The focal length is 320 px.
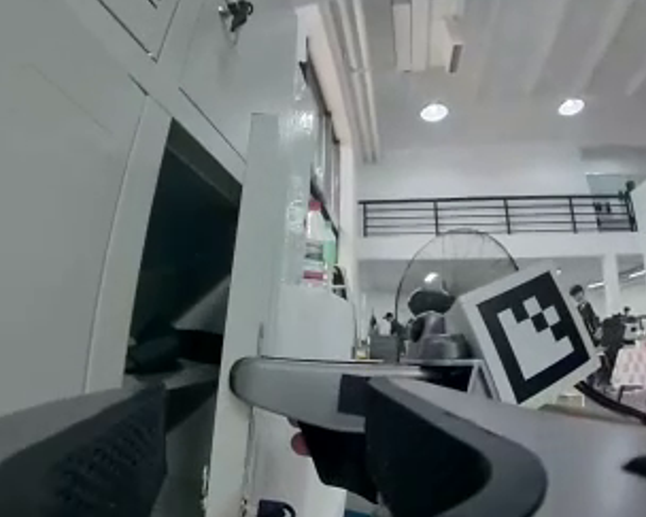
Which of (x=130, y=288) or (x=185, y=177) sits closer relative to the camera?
(x=130, y=288)

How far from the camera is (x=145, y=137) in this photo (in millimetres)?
184

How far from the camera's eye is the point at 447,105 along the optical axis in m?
5.042

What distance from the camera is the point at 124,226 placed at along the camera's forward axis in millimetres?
170

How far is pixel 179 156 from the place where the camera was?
0.263 metres

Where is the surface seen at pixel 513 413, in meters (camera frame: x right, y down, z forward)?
(0.053, 0.043, 0.082)

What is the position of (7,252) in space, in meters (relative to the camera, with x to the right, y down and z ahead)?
(-0.132, 0.001, 0.097)

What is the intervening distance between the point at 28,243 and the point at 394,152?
648.5 cm

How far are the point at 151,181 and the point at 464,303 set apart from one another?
0.206m

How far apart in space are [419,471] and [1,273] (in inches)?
6.75

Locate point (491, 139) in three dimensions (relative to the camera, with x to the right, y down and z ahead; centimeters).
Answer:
(298.4, -197.0, 515.6)

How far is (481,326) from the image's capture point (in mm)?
160

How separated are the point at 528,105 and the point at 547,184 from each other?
1309 millimetres

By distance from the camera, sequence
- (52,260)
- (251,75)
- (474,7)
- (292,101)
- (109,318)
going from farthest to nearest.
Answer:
(474,7) → (292,101) → (251,75) → (109,318) → (52,260)

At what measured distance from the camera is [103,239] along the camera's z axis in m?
0.154

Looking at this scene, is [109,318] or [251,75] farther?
[251,75]

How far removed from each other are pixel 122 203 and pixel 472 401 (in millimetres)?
197

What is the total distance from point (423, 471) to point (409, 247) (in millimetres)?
5973

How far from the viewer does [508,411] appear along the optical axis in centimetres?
8.4

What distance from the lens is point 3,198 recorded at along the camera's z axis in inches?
3.67

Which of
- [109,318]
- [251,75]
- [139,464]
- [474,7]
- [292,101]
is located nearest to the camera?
[139,464]

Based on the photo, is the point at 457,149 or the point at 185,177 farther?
the point at 457,149

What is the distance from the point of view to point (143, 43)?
0.563 ft
